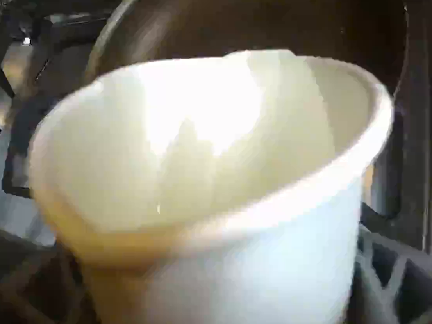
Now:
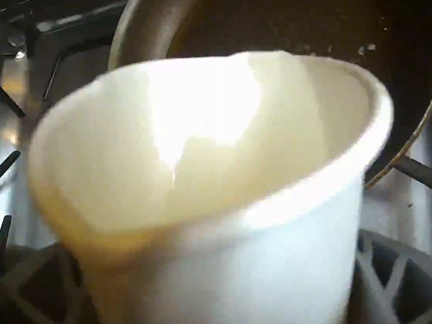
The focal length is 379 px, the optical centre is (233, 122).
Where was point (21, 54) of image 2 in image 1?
[27, 40]
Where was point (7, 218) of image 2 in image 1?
out of view
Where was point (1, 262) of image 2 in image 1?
out of view
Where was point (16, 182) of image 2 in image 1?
out of view
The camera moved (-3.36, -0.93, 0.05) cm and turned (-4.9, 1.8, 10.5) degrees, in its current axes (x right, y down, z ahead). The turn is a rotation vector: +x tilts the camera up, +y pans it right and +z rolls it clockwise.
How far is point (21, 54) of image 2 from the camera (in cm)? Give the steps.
Match in image 1: (27, 40)
Lens distortion: too large to triangulate
Estimated depth ≈ 42.4 cm
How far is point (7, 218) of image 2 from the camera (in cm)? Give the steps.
Match in image 1: out of view, so can't triangulate
Estimated depth ≈ 34.5 cm
